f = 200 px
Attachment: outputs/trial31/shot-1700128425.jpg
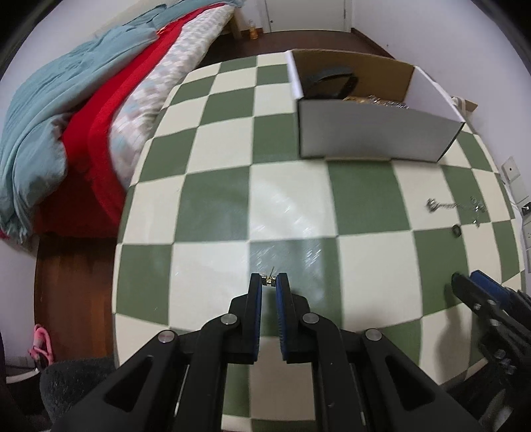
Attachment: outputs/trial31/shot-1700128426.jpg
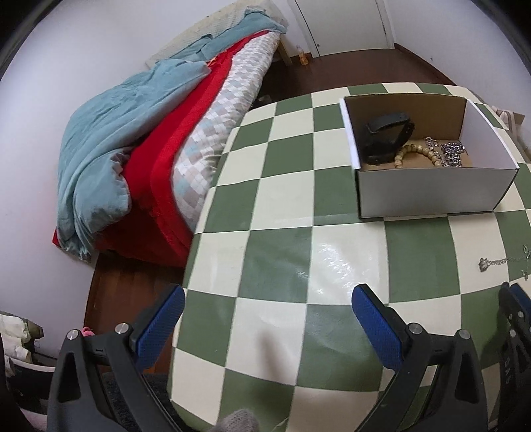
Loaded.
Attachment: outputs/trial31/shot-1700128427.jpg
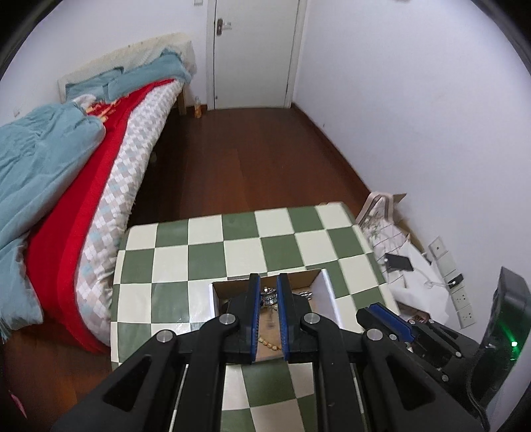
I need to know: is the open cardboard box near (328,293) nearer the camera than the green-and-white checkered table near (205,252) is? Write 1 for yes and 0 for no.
1
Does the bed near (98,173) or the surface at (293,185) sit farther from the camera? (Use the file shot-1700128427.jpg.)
the surface at (293,185)
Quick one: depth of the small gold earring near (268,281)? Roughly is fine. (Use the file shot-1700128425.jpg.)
approx. 14cm
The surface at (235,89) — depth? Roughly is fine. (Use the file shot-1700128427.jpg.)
approx. 178cm
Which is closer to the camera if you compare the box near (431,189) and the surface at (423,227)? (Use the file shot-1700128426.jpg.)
the box near (431,189)
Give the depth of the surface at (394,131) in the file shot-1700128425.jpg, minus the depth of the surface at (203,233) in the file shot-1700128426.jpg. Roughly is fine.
-12cm
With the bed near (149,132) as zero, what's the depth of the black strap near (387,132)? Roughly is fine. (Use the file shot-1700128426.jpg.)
approx. -33cm
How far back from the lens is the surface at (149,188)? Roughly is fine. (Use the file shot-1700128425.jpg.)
approx. 21cm
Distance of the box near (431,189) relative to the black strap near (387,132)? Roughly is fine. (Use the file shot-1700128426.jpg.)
approx. 9cm
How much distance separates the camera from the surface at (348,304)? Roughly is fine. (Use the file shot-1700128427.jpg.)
approx. 35cm
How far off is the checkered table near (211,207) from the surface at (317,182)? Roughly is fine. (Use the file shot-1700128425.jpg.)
approx. 10cm
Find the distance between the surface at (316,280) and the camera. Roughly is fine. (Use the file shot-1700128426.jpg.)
approx. 18cm
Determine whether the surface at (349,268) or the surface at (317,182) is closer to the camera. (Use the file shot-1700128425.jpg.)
the surface at (349,268)
